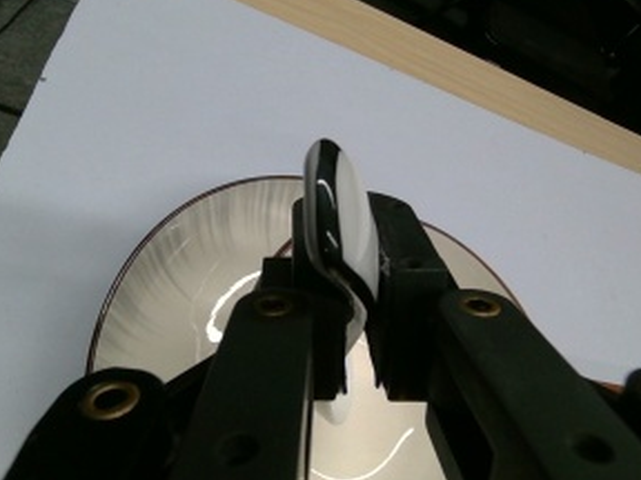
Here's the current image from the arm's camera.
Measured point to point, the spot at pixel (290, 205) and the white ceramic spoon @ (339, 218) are 5.5in apart.
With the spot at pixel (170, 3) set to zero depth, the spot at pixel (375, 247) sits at -7.6in.
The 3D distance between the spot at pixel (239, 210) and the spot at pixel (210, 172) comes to 1.7in.
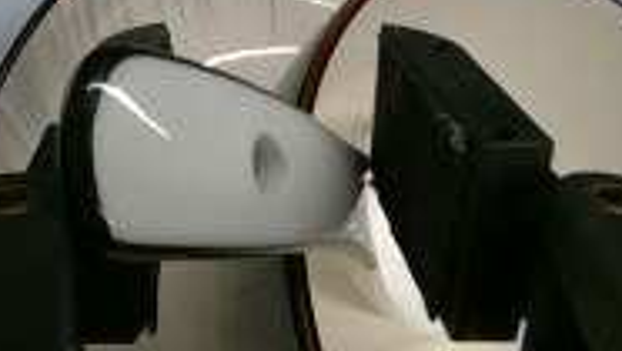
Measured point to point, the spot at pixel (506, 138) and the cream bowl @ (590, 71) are 3.3in apart.
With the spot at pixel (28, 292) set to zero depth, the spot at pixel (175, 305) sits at 3.4in.
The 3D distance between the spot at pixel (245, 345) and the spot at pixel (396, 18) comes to 2.4in.
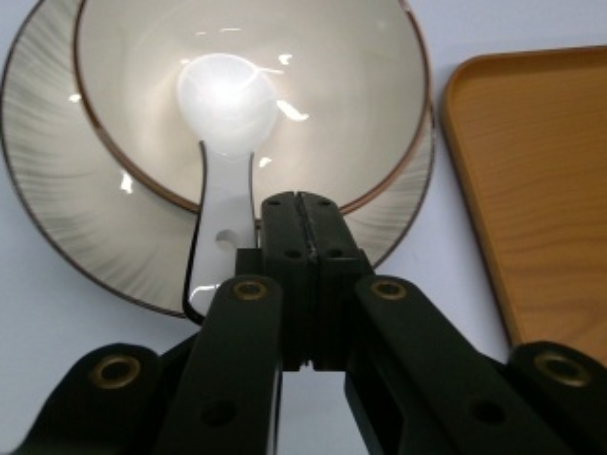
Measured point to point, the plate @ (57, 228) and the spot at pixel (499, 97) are 9.1in apart.
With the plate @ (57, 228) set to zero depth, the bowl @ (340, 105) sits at 1.2in.
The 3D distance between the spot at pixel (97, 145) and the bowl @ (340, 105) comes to 4.2in.
